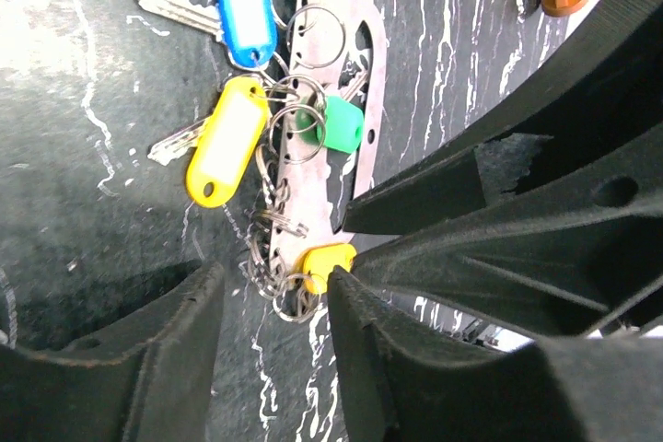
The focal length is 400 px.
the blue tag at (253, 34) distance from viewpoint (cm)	14.0
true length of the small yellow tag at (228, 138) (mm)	50
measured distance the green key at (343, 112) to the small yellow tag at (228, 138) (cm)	6.6
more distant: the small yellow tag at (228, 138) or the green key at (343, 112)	green key
